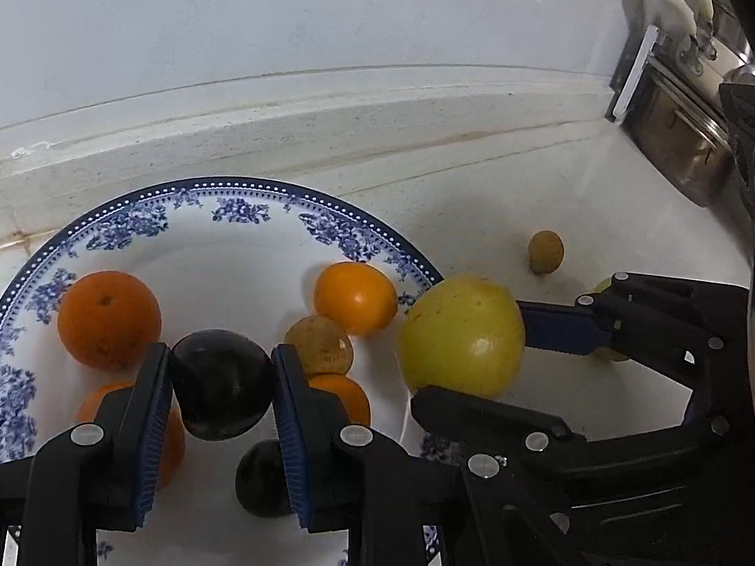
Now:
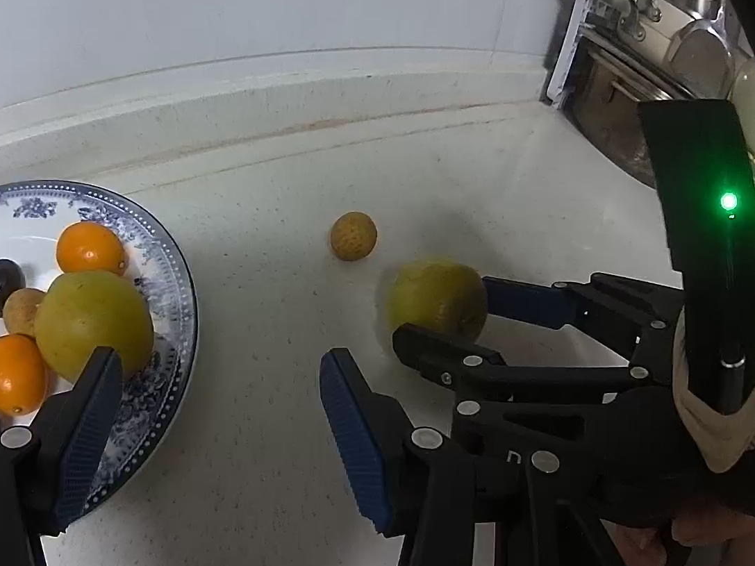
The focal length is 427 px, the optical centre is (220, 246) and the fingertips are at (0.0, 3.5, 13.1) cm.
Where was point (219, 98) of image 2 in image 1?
[410, 103]
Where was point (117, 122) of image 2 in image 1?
[322, 117]
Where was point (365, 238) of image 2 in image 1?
[559, 254]
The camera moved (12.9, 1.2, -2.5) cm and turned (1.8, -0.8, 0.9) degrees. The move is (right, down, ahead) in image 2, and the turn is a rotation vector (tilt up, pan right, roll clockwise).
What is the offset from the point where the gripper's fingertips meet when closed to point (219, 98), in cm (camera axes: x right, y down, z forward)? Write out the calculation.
Match in image 1: (410, 103)
Lens distortion: too large to triangulate
Depth ≈ 28.1 cm
Right of the camera ≈ 0.0 cm
Down from the camera ≈ -10.2 cm
From the fingertips = (right, down, depth) - fingertips = (0.0, -10.2, 28.1) - (0.0, 3.5, 13.1) = (0.0, -13.7, 15.0) cm
Between the fingers? no
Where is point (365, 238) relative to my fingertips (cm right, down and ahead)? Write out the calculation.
Match in image 1: (559, 254)
Lens distortion: too large to triangulate
Depth ≈ 21.7 cm
Right of the camera ≈ 7.7 cm
Down from the camera ≈ -0.4 cm
From the fingertips = (right, down, depth) - fingertips = (7.7, -0.4, 21.7) - (0.0, 3.5, 13.1) = (7.7, -3.9, 8.6) cm
Between the fingers? no
